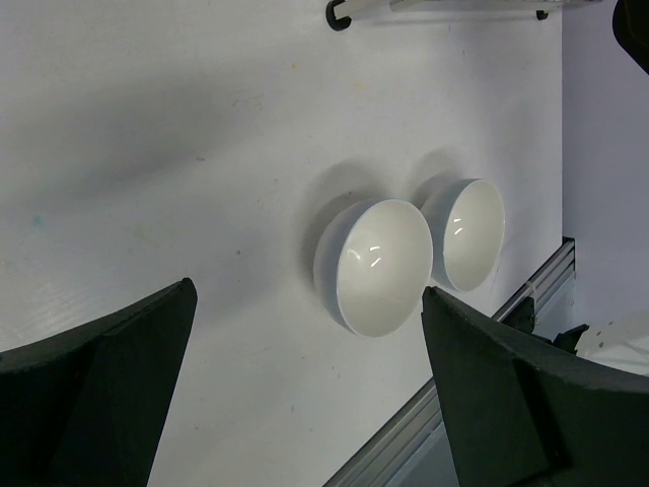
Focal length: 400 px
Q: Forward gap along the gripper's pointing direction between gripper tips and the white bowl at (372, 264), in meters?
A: 0.148 m
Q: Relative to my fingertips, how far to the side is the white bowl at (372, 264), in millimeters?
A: right 51 mm
